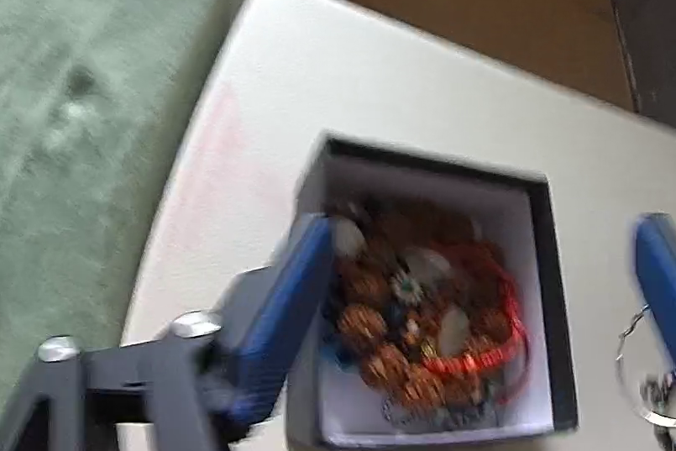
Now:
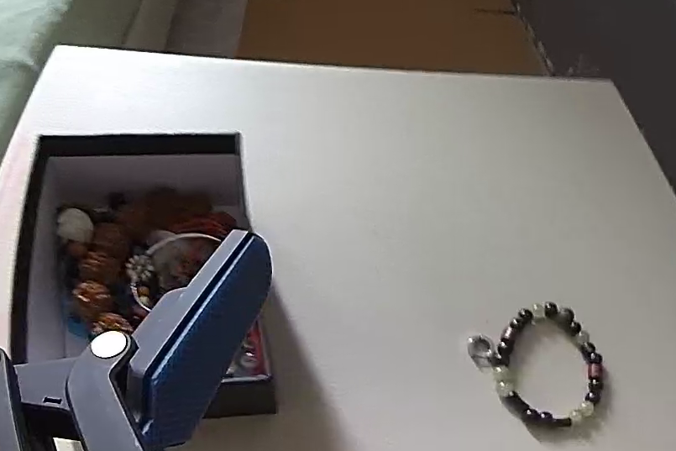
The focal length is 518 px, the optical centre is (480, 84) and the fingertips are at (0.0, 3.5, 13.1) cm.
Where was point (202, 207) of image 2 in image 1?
[466, 230]
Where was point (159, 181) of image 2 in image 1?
[422, 195]
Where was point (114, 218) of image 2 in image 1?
[379, 231]
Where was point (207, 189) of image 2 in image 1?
[467, 210]
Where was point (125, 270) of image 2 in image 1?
[393, 291]
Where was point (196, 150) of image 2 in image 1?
[485, 183]
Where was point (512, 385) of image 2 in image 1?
[665, 424]
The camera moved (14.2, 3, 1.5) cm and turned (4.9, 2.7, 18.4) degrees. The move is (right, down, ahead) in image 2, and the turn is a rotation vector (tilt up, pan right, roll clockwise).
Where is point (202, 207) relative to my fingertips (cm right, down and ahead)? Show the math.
Same point in image 1: (466, 230)
Lens distortion: too large to triangulate
Depth by eye ≈ 22.1 cm
Right of the camera ≈ -13.5 cm
Down from the camera ≈ 6.0 cm
From the fingertips = (right, down, depth) - fingertips = (-13.5, 6.0, 22.1) - (0.0, 3.5, 13.1) = (-13.5, 2.5, 9.0) cm
Would closing now pinch that exact spot? no
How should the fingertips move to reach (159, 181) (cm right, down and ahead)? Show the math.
Same point in image 1: (422, 195)
Lens distortion: too large to triangulate
Depth by eye ≈ 21.0 cm
Right of the camera ≈ -15.4 cm
Down from the camera ≈ 4.7 cm
From the fingertips = (right, down, depth) - fingertips = (-15.4, 4.7, 21.0) - (0.0, 3.5, 13.1) = (-15.4, 1.2, 7.9) cm
Would closing now pinch that exact spot? no
